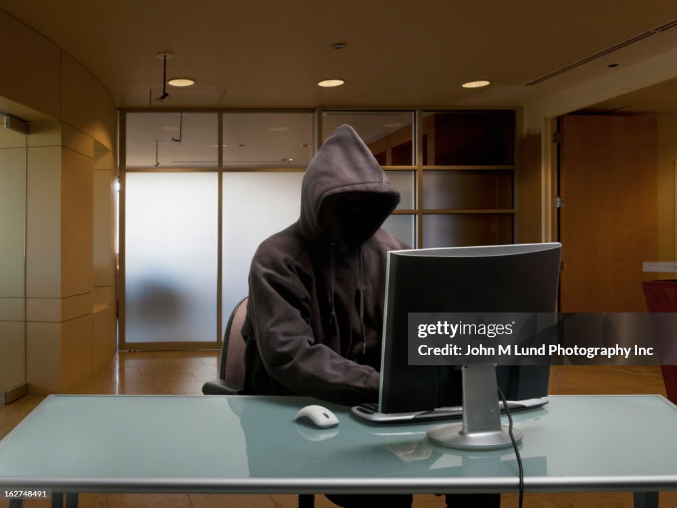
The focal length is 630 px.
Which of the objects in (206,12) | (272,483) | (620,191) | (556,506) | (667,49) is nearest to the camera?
(272,483)

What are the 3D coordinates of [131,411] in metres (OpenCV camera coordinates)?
(-0.54, 0.41, 1.65)

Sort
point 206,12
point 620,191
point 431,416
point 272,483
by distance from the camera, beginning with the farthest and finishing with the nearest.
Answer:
point 620,191 → point 206,12 → point 431,416 → point 272,483

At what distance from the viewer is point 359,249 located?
206 centimetres

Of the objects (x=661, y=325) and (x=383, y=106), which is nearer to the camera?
(x=661, y=325)

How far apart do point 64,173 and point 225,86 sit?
1.84m

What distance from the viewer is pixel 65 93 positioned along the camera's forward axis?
5.18 meters

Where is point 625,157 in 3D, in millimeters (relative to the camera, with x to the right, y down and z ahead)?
(3027, -1011, 6676)

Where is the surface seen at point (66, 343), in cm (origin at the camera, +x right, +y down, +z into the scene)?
(-222, 73, 518)

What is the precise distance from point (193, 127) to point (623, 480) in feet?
22.1

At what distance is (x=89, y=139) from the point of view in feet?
19.1

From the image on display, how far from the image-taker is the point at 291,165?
746 cm

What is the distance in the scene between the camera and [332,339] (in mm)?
1925

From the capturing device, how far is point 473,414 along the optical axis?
4.48ft

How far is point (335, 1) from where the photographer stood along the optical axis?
13.3 feet

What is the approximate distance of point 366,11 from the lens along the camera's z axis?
421cm

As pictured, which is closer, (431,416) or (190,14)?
(431,416)

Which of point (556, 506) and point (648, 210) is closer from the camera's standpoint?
point (556, 506)

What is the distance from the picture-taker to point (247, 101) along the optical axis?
6.95m

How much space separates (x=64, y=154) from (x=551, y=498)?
171 inches

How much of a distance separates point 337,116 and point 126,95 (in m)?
2.28

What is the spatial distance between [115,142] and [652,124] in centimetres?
580

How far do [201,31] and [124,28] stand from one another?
1.76ft
